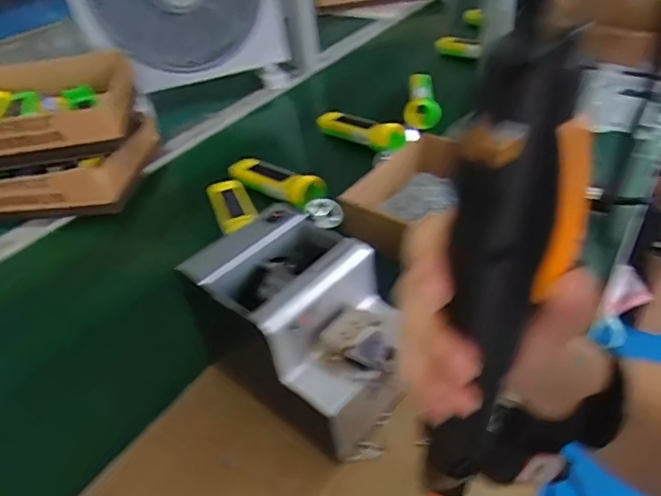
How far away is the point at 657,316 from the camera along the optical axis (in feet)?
4.423

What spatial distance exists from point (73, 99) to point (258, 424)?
675 mm

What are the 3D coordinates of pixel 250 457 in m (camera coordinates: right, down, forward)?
(-0.072, 0.192, 0.481)

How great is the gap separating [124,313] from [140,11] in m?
0.555

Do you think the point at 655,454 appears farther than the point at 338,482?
No

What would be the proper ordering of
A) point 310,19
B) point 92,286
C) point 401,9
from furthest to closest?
point 401,9 > point 310,19 > point 92,286

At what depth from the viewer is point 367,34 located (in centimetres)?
144.9

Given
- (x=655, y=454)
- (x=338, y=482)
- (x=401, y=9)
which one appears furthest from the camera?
(x=401, y=9)

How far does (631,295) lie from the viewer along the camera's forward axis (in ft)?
4.167

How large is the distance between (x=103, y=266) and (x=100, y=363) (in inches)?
7.29

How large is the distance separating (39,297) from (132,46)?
489 mm

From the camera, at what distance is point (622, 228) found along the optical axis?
2.127ft

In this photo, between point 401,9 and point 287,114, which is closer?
point 287,114

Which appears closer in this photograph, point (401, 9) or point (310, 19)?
point (310, 19)

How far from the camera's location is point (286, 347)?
412 millimetres

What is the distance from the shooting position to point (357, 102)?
5.491 feet

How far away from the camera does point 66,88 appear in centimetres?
92.6

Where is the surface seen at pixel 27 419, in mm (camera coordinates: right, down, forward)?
(-516, 295, 935)

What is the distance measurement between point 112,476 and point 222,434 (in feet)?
0.327

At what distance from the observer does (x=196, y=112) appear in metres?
1.071

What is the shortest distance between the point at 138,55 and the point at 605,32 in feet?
3.006

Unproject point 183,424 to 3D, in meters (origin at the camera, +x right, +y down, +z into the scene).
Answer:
(-0.142, 0.172, 0.517)

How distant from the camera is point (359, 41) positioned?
1.479 m
